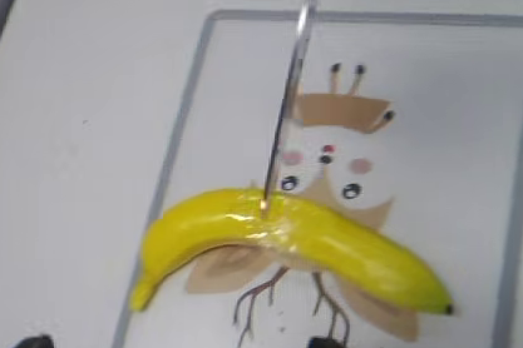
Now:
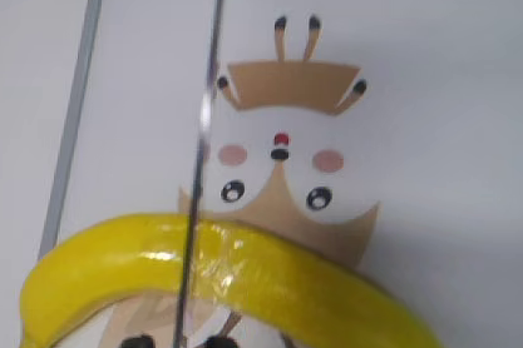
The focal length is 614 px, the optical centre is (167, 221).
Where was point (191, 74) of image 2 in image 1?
[268, 100]
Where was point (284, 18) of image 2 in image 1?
[338, 64]
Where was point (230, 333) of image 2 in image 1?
[279, 280]
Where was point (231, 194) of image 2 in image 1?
[287, 185]
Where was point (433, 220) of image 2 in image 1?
[431, 211]
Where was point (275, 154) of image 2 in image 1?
[323, 159]
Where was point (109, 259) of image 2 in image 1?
[202, 219]
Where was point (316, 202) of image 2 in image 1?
[349, 193]
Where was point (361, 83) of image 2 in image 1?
[390, 112]
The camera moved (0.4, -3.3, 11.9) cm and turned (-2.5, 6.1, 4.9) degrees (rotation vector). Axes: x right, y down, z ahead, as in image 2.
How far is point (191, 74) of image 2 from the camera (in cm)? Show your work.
In image 1: (268, 100)
Lens distortion: small
Without the rotation = (268, 100) rotated by (2.5, -6.1, -4.9) degrees = (191, 68)
Disparity in y = 68 - 74 = -6 px, too small to triangulate
Depth by eye ≈ 28.5 cm
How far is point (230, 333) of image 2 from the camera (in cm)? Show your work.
In image 1: (279, 280)
Lens distortion: small
Without the rotation = (279, 280) rotated by (2.5, -6.1, -4.9) degrees = (216, 246)
Disparity in y = 246 - 333 = -87 px
Pixels from centre = 246 - 221 = 25 px
Depth = (focal length · move down - pixels from centre · move ahead) / disparity = (614 · (-3.3) - 25 · 11.9) / (-87) = (-2026.2 - 297.5) / (-87) = -2323.7 / (-87) = 26.7 cm
